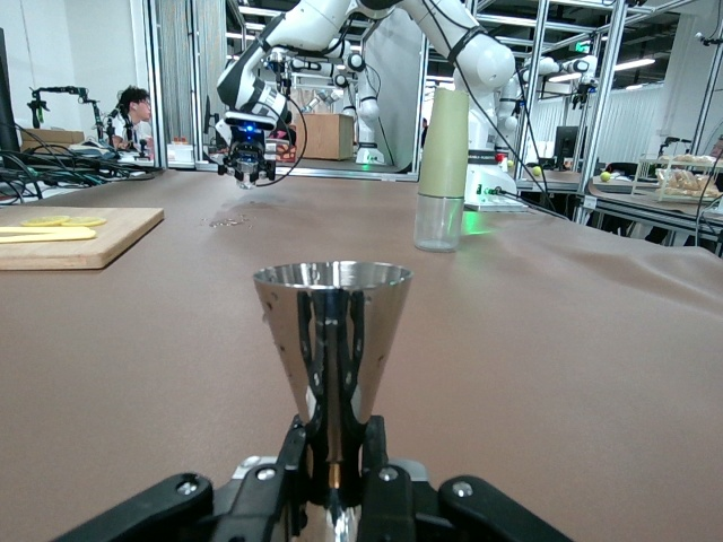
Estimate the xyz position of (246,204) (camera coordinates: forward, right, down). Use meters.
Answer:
(1.012, -0.275, -0.164)

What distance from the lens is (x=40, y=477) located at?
19.8cm

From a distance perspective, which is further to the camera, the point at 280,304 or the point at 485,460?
the point at 485,460

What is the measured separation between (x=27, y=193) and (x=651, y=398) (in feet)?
3.932

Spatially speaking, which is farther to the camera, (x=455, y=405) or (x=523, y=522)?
(x=455, y=405)

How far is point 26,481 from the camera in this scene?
0.195 m

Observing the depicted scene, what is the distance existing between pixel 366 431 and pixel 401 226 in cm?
72.7

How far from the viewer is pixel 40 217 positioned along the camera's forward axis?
2.176ft

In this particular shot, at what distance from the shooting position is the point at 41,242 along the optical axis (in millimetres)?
514

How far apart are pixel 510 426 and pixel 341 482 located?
0.158 meters

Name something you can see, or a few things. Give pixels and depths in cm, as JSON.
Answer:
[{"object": "jigger", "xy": [332, 356], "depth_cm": 11.1}]

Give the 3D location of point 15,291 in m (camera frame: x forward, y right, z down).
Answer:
(0.410, -0.331, 0.015)

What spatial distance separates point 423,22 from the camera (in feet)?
3.446

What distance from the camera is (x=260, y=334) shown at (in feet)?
1.166

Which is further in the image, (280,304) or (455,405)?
(455,405)

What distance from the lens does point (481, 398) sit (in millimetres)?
283

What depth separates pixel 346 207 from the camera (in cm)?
106.5

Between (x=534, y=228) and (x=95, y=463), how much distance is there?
89.0 centimetres
